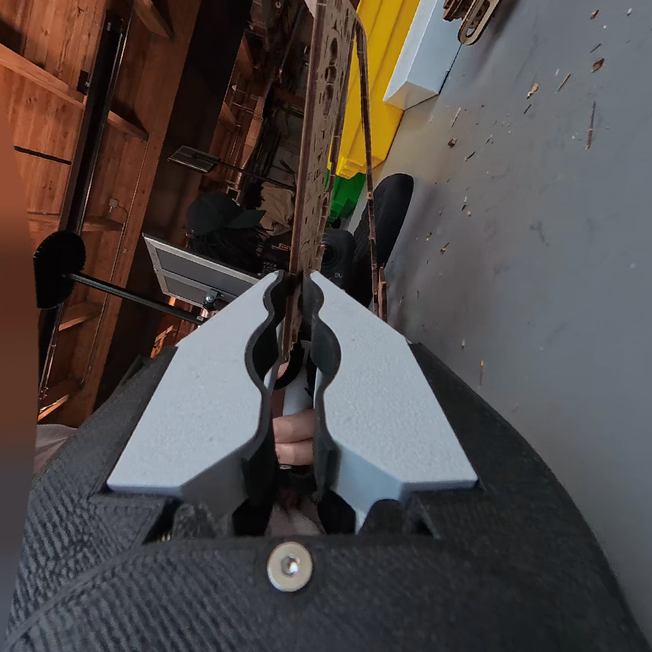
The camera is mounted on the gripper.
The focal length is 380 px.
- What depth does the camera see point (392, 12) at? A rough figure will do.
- 46 centimetres or so.
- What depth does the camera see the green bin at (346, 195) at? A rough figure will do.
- 76 centimetres or so.
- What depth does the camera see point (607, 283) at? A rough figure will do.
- 10 centimetres or so.
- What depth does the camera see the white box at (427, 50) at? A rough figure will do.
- 32 centimetres or so.
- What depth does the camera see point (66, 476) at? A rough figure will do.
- 6 centimetres or so.
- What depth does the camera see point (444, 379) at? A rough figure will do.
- 9 centimetres or so.
